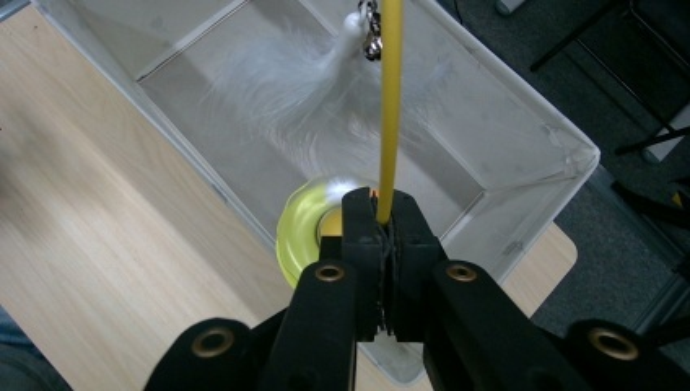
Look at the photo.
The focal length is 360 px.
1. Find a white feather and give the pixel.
301,77
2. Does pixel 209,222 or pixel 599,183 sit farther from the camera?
pixel 599,183
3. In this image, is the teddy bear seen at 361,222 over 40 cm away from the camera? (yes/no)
no teddy bear visible
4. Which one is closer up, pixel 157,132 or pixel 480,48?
pixel 480,48
